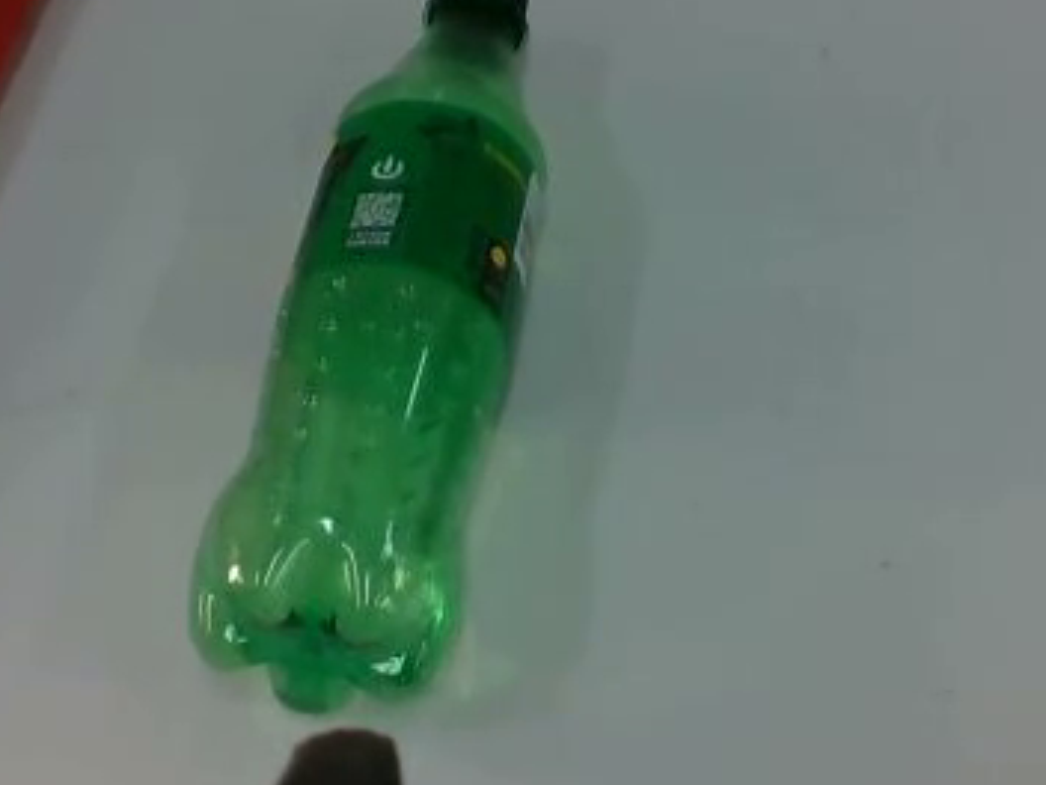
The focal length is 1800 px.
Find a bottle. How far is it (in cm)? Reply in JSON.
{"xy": [328, 584], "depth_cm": 40.9}
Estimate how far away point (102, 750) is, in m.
0.431
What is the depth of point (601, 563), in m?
0.462
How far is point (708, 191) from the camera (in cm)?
54.9
